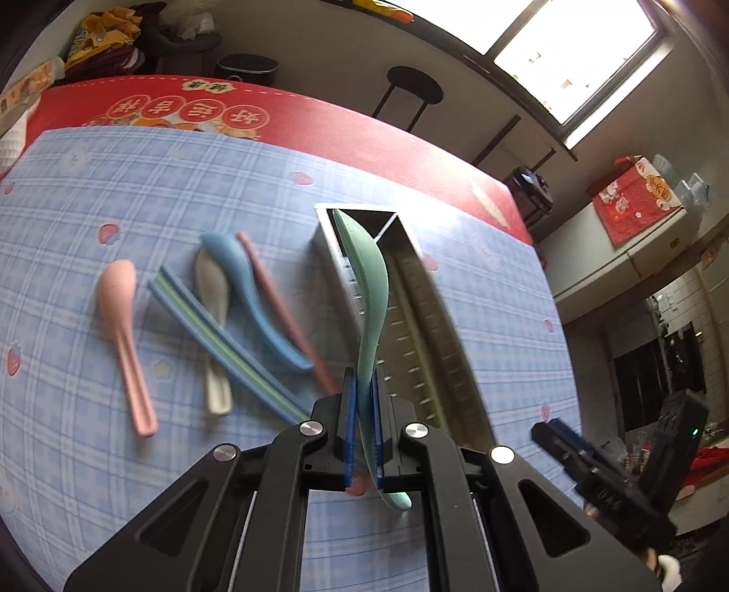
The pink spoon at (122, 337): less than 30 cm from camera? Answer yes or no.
Yes

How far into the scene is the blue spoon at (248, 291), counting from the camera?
20.4 cm

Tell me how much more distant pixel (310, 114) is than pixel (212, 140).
11.2 cm

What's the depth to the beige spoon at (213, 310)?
18.9 cm

